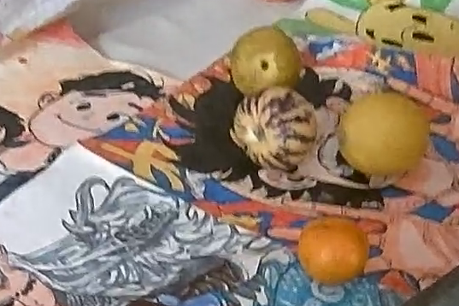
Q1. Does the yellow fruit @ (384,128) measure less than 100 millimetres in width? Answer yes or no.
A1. Yes

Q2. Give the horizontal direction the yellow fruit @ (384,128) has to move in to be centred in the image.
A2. Left

